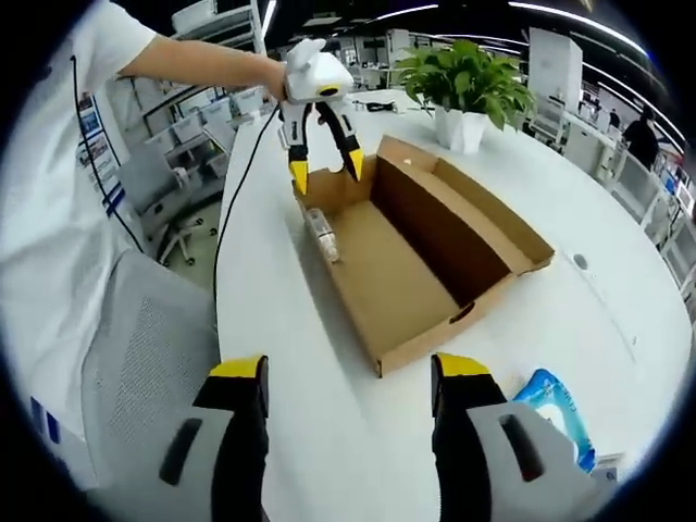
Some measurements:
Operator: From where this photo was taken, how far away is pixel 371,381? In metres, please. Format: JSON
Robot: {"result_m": 0.222}
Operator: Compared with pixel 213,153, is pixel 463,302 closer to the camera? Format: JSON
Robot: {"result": true}
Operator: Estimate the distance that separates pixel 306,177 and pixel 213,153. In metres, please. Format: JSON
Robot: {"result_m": 2.454}
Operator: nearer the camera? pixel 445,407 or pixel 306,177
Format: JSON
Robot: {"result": "pixel 445,407"}
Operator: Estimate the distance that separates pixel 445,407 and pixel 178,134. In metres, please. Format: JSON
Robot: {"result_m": 2.542}
